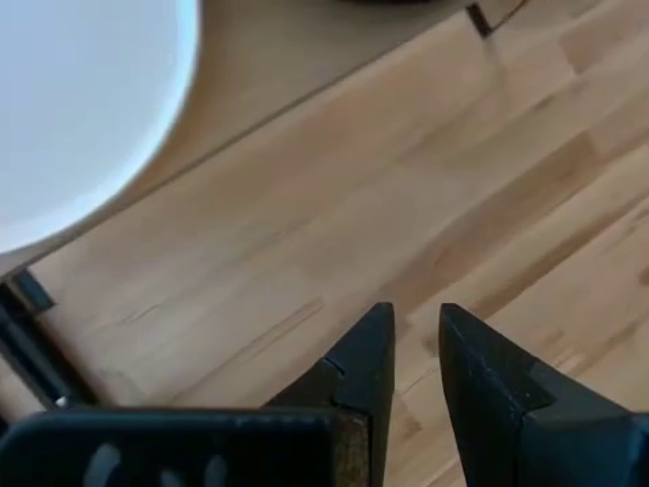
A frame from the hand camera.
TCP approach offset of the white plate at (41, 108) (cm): 8.3
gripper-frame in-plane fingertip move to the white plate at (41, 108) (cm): left 14.5 / up 4.8
